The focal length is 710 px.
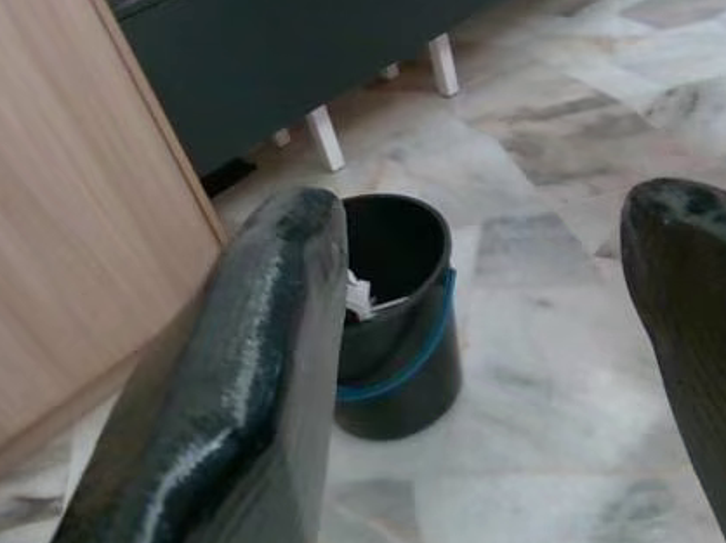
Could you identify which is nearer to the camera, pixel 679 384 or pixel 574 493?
pixel 679 384

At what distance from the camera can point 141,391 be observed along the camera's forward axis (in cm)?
6.4

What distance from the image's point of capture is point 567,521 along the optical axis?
2.877 ft

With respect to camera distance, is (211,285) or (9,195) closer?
(211,285)

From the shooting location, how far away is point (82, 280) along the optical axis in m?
1.127

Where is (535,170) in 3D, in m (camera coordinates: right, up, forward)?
(0.359, 0.212, 1.454)

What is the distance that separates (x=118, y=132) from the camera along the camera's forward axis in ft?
3.529

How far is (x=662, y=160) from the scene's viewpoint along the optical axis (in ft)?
4.467

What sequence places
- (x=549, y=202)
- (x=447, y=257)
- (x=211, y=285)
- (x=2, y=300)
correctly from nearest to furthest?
(x=211, y=285) < (x=447, y=257) < (x=2, y=300) < (x=549, y=202)

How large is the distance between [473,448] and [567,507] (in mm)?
155

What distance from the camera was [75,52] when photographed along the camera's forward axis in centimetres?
99.9

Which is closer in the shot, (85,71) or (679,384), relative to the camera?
(679,384)

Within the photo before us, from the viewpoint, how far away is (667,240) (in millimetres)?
80

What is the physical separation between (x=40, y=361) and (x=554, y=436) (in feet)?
2.594

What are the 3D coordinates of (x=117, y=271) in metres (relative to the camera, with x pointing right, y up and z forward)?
(-0.395, 0.001, 1.157)

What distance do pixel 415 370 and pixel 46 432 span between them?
67.5 cm

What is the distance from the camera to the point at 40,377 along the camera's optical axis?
45.10 inches

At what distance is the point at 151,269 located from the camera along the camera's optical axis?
119.5 cm

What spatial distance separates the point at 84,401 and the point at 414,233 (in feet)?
2.088

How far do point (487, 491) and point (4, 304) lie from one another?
744mm

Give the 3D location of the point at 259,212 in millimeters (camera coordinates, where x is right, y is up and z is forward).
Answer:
(-12, 7, 84)

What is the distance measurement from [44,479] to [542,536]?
2.611ft

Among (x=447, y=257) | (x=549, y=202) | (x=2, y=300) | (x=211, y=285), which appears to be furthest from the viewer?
(x=549, y=202)
